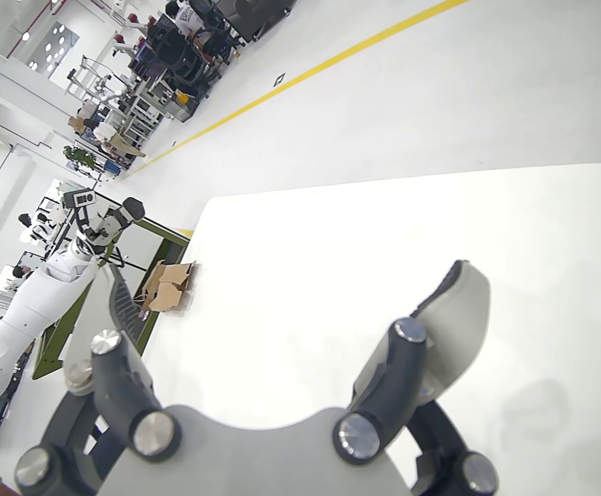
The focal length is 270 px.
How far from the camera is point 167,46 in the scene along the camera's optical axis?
304.7cm

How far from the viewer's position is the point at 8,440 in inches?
108.57

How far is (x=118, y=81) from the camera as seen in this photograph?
456.1 centimetres

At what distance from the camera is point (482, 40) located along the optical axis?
119.4cm

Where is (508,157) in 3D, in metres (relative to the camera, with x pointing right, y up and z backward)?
(0.699, 0.306, -0.943)

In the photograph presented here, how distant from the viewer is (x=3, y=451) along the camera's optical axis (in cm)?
269.8

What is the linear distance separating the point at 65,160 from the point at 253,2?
5489 mm

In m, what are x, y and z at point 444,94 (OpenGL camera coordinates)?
(0.636, 0.687, -1.221)

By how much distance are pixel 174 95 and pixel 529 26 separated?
12.796ft

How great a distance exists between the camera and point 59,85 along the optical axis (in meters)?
4.662

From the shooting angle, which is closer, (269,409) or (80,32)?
(269,409)

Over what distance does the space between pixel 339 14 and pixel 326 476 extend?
2.942 meters

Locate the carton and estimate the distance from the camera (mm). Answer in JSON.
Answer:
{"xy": [168, 287], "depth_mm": 716}

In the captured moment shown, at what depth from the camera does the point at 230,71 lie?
3597 millimetres

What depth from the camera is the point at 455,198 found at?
1.138ft

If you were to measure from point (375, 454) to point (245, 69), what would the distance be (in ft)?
13.066
